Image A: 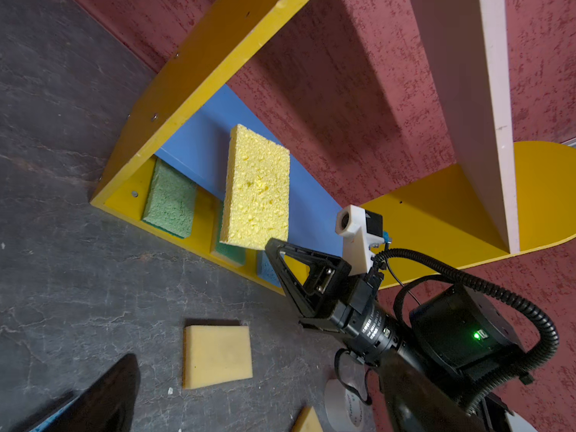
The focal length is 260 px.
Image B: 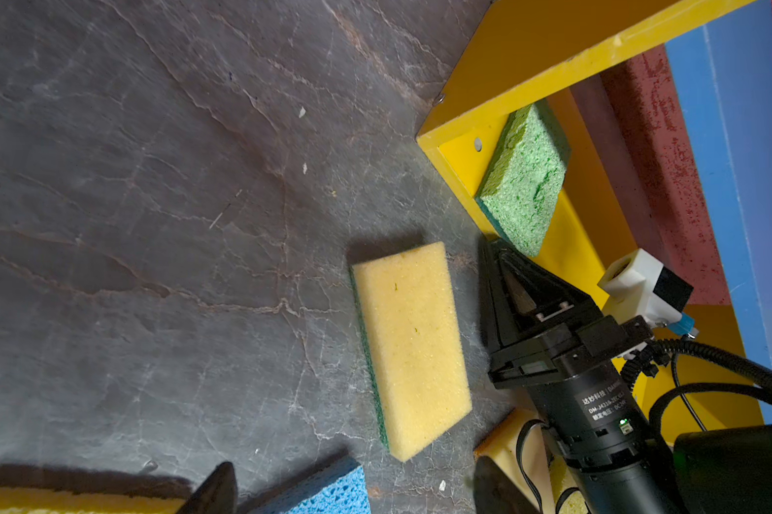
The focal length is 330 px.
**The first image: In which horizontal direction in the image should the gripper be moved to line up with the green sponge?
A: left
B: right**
A

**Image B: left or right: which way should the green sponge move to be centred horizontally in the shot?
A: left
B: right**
A

